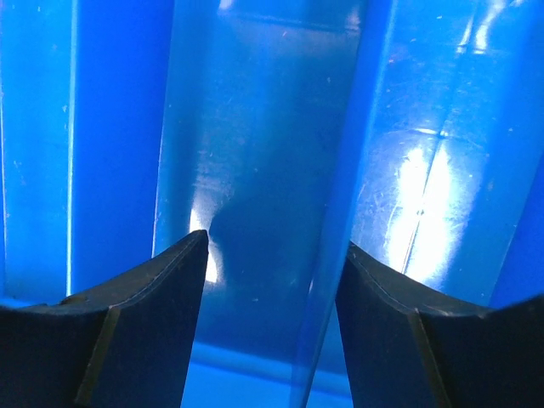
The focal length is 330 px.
Input: How far does point x=295, y=65 lie from the point of view of this shot? (Unit: m) Tell me briefly.
Output: Roughly 0.138m.
Input: How far back from the lens is point x=413, y=327? (Unit: m) Tell me briefly.
Output: 0.061m, roughly.
Input: What's the depth of point x=268, y=299 in this frame? (Unit: m) Tell me briefly.
Output: Roughly 0.161m from the viewpoint.
Input: Please tell me the depth of point x=177, y=96 as seen from the camera. (Unit: m) Answer in a sentence.
Output: Point x=177, y=96 sits about 0.146m away.
Input: How far does the camera sit from point x=478, y=221? (Unit: m) Tell me briefly.
Output: About 0.143m.
Input: between point x=123, y=370 and point x=426, y=12 which is further from camera
Tell me briefly.
Output: Point x=426, y=12.
